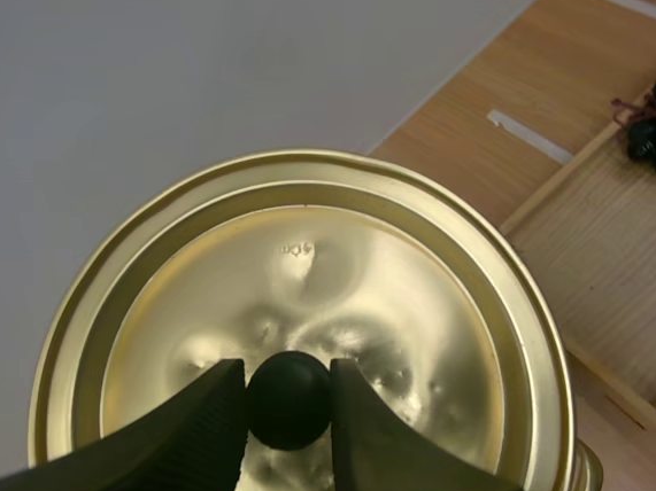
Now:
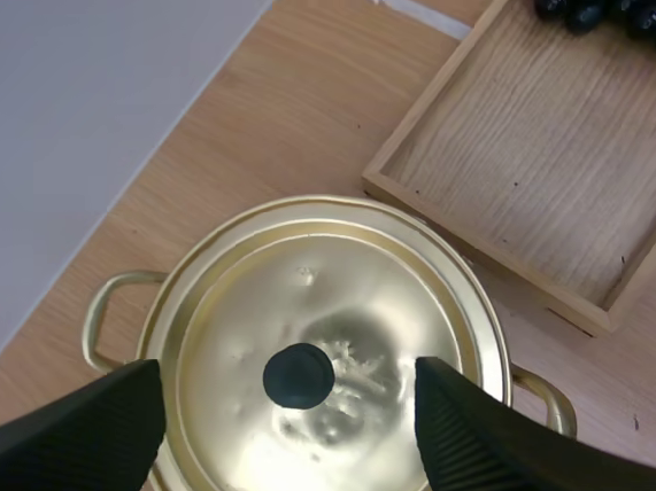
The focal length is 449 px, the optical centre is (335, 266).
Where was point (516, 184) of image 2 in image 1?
[592, 287]
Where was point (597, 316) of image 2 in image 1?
[646, 410]
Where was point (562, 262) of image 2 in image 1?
[623, 358]
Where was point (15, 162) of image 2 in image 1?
hidden
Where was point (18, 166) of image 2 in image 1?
hidden
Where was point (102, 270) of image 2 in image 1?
hidden
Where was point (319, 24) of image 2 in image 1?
[448, 136]
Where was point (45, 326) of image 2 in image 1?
hidden
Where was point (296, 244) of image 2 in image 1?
hidden
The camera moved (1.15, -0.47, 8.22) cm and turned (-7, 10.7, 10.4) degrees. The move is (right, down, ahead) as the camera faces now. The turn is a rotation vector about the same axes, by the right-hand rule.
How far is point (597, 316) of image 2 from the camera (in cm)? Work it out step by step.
Same point in image 1: (646, 410)
Lens distortion: small
Corrected for the turn = (646, 410) rotated by (7, -10.7, -10.4) degrees = (543, 297)
Shift in x = 543 - 597 = -54 px
Pixels from centre = 543 - 335 = 208 px
Depth = (focal length · move right - pixels from centre · move ahead) / shift = (449 · 1.15 - 208 · 8.22) / (-54) = (516.35 - 1709.76) / (-54) = -1193.41 / (-54) = 22.1 cm
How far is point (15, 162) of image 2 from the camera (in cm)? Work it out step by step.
Same point in image 1: hidden, so can't triangulate
Depth by eye ≈ 33.2 cm
